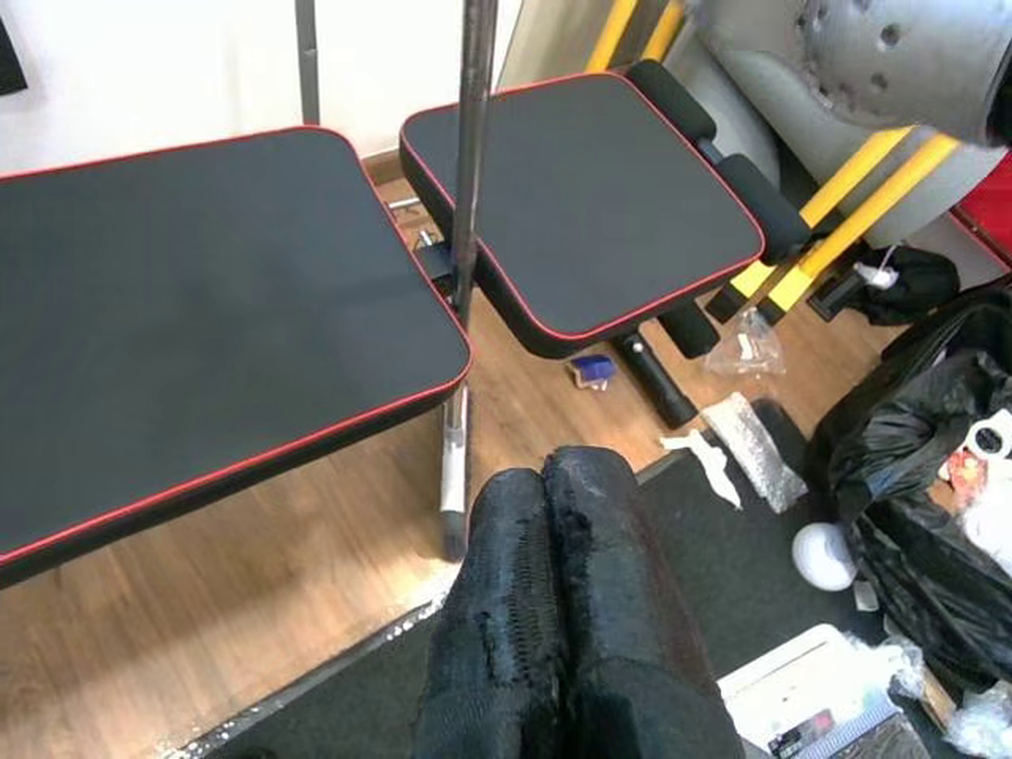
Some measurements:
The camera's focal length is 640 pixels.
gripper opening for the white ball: 76 mm
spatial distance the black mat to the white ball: 726 mm
